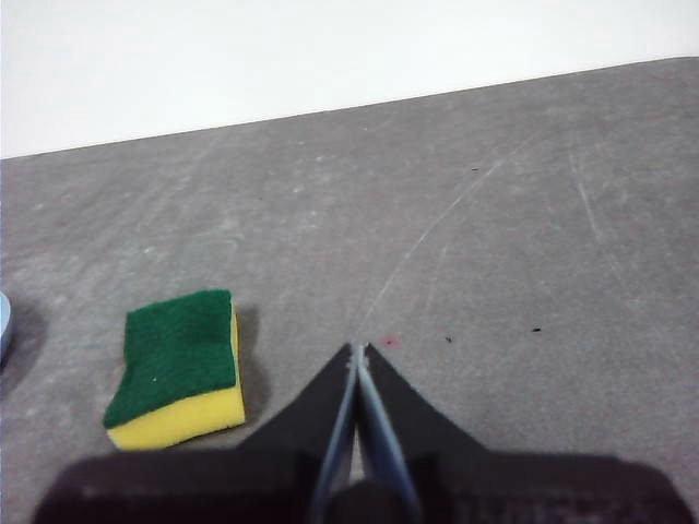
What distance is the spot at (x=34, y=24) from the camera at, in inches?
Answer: The depth is 27.1 inches.
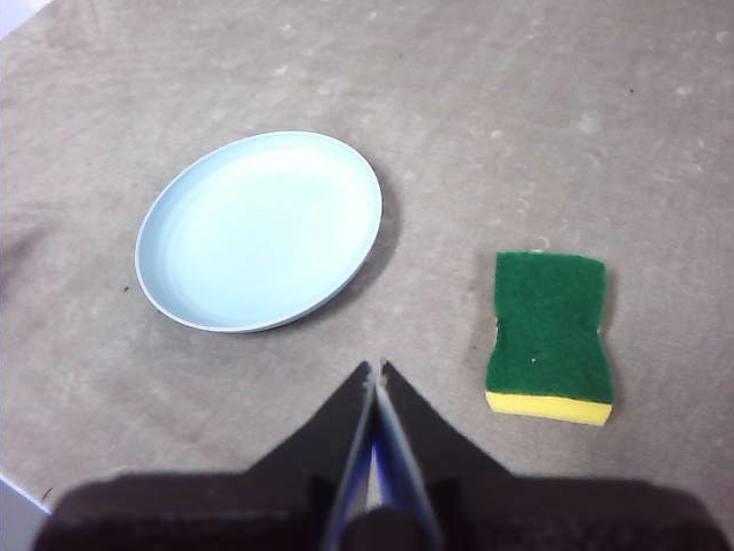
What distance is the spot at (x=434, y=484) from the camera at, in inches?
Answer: The depth is 2.9 inches.
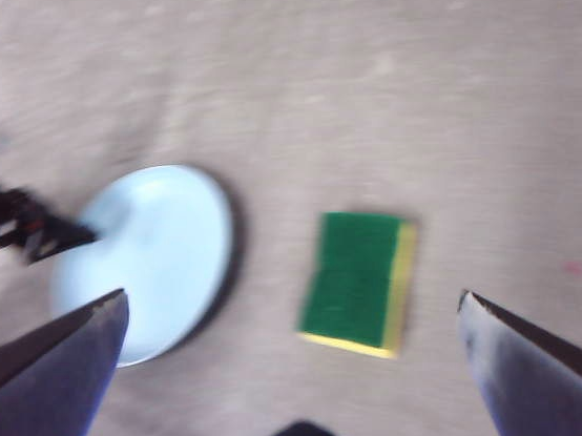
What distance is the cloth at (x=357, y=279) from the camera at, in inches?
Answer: The depth is 14.0 inches.
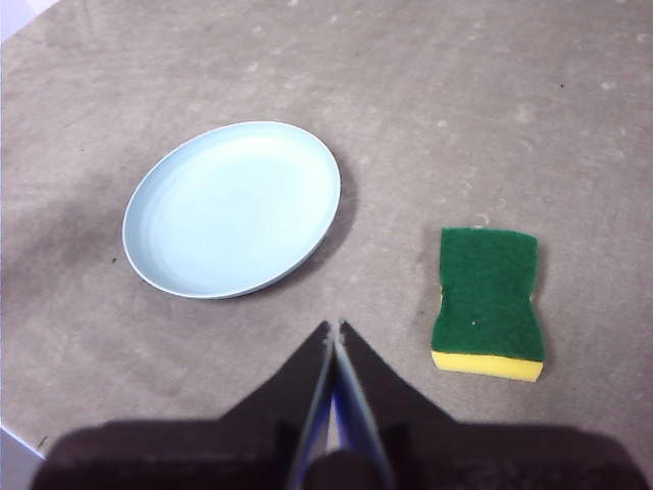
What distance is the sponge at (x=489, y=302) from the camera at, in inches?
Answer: The depth is 12.2 inches.
